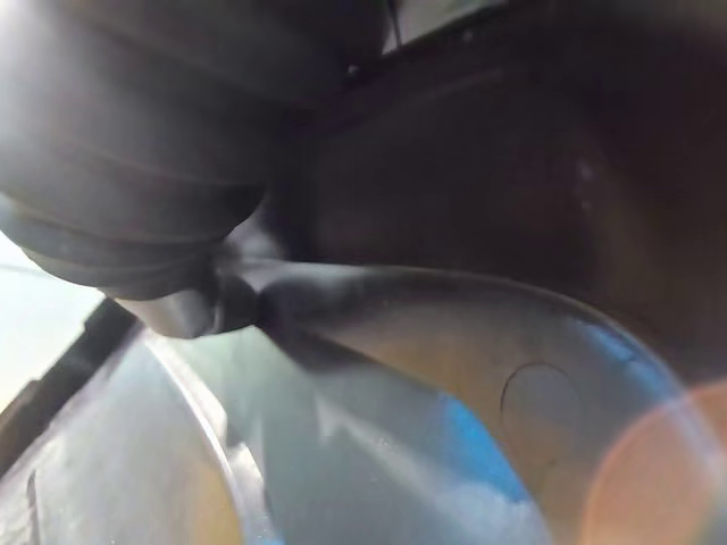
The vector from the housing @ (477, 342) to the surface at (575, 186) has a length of 34mm.
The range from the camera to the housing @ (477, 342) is 67mm.
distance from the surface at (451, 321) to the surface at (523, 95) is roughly 44mm
